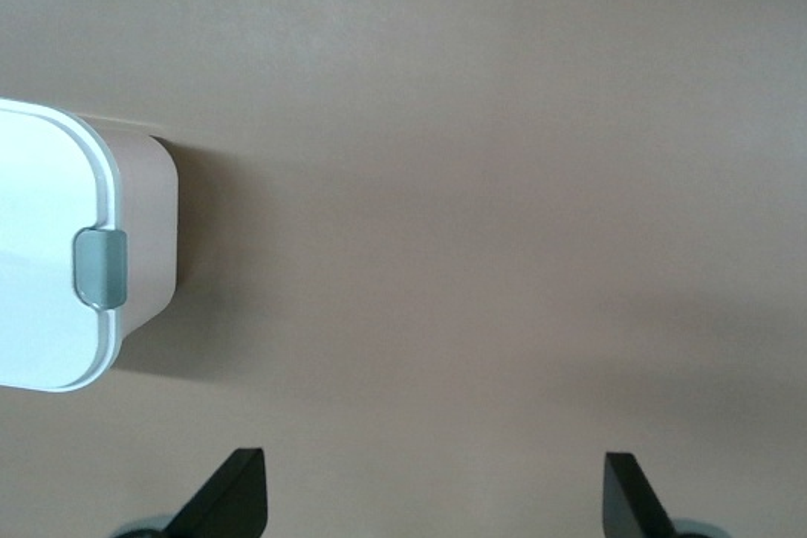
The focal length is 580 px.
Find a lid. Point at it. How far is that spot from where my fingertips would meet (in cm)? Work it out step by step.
Where the fingertips would meet: pixel (441, 467), depth ≈ 16.4 cm
Lid: pixel (64, 269), depth ≈ 45.2 cm
Forward = object depth - fingertip depth = 45.2 - 16.4 = 28.8 cm
Right of the fingertips ≈ -31.8 cm
Down from the fingertips ≈ -5.0 cm
Distance = sqrt(forward^2 + right^2 + down^2) = sqrt(28.8^2 + (-31.8)^2 + (-5.0)^2) = 43.2 cm
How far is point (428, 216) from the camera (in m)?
0.588
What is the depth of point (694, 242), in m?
0.578
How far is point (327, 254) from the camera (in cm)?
60.2
